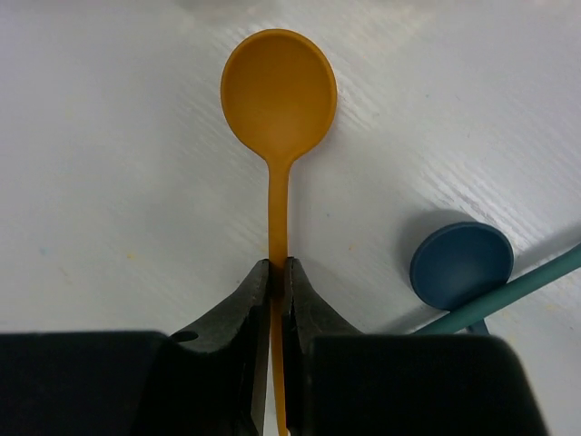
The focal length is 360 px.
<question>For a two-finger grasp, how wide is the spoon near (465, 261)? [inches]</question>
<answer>about 1.6 inches</answer>
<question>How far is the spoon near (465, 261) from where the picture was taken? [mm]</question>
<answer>about 140 millimetres</answer>
